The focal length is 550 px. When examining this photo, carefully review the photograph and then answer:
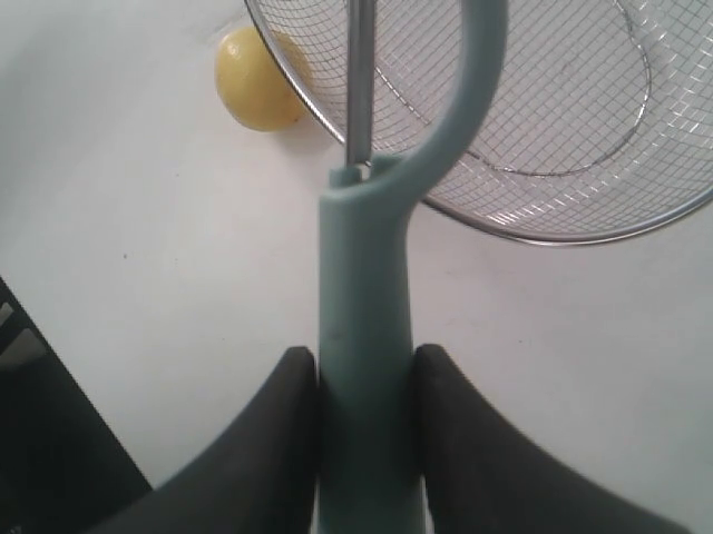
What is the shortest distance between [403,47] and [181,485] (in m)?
0.324

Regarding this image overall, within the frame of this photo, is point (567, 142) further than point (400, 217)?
Yes

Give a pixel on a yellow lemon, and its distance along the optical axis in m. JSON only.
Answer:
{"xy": [257, 81], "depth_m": 0.316}

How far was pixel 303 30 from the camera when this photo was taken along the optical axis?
1.124 ft

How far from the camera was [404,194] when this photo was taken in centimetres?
10.3

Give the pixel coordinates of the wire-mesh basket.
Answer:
(557, 228)

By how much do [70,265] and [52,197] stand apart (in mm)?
54

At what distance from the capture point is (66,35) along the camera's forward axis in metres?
0.423

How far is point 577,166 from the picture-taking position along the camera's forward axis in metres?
0.312

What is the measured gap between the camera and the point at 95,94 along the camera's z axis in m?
0.410

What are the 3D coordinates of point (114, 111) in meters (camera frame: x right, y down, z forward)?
(-0.176, -0.096, 0.404)

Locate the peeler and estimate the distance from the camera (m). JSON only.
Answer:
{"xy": [362, 289], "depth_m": 0.102}

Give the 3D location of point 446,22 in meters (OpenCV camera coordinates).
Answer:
(0.057, -0.138, 0.345)

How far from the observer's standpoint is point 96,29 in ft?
1.368

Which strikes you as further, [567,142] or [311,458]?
[567,142]

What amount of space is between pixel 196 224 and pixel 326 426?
29.7 centimetres

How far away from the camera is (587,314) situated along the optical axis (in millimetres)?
305

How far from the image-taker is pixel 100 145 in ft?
1.324

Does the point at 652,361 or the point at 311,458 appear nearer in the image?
the point at 311,458

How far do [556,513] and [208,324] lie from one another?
32.7cm
